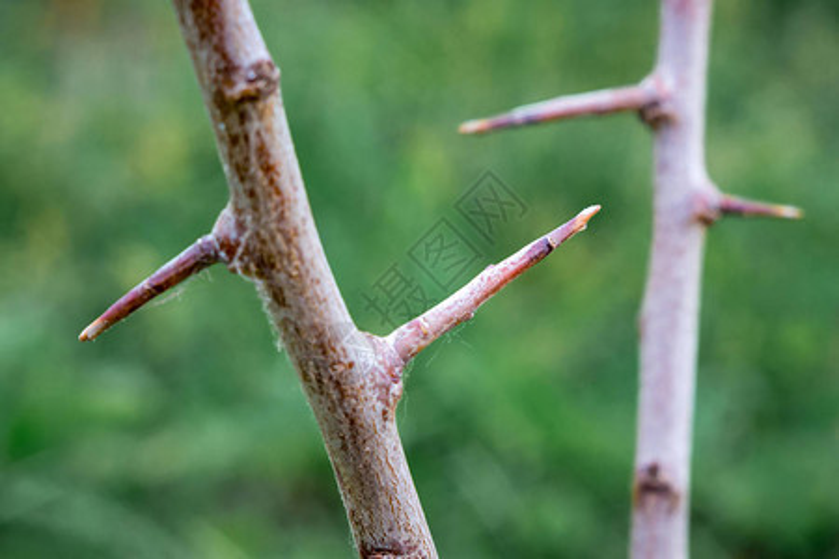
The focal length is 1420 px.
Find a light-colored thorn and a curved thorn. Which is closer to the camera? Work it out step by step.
Light-colored thorn: pixel (757, 209), depth ≈ 16.3 cm
Curved thorn: pixel (480, 289), depth ≈ 10.9 cm
Compare the depths: 10.9 < 16.3
Closer: curved thorn
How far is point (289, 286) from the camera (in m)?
0.104
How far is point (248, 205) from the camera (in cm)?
10.1
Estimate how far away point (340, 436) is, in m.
0.108
